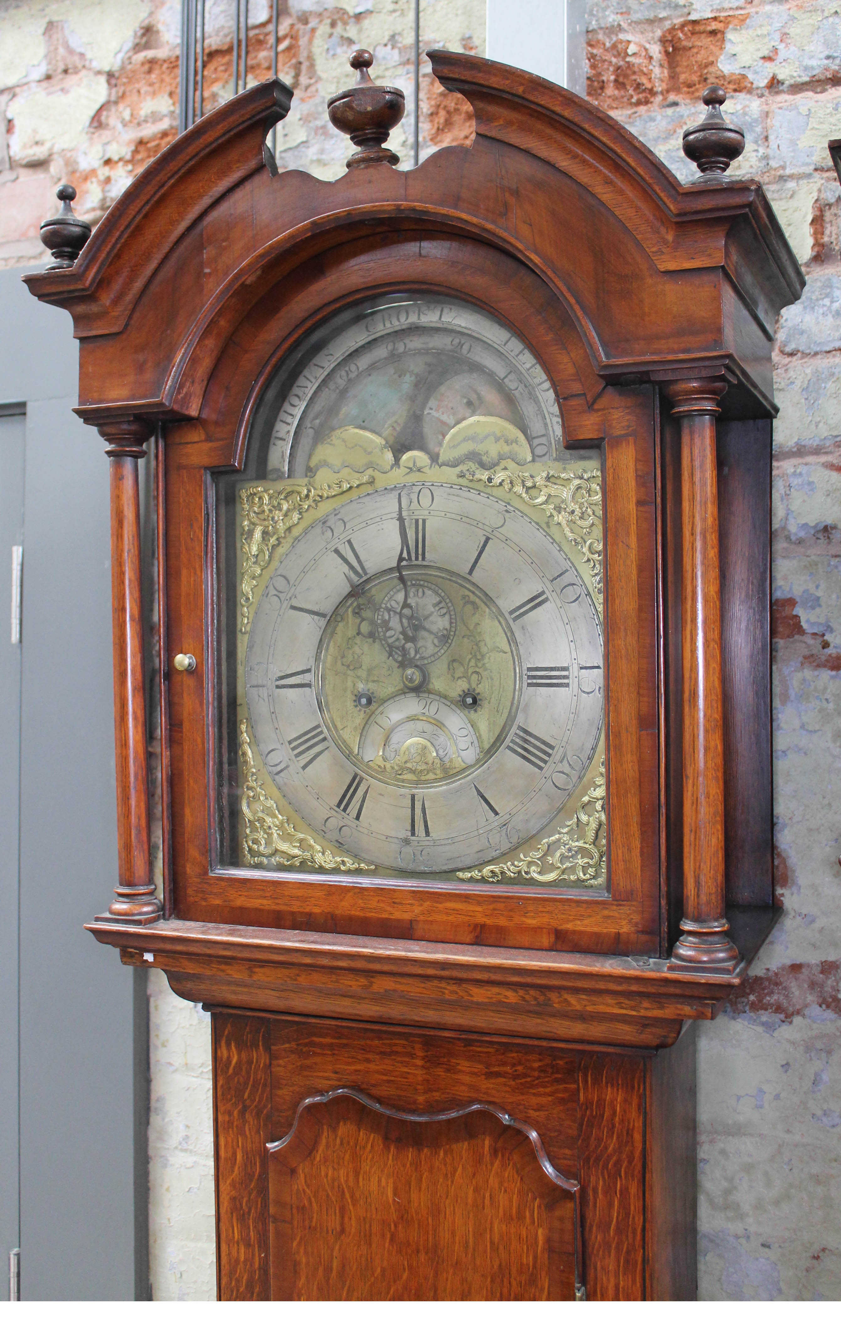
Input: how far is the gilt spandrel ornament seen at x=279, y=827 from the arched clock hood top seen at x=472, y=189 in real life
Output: Roughly 0.52 m in a straight line.
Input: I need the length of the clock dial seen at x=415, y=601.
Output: close to 0.45 m
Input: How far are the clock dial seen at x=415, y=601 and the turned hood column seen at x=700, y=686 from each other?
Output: Looks like 0.24 m.
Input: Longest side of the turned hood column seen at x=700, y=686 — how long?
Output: Best guess, 0.43 m.
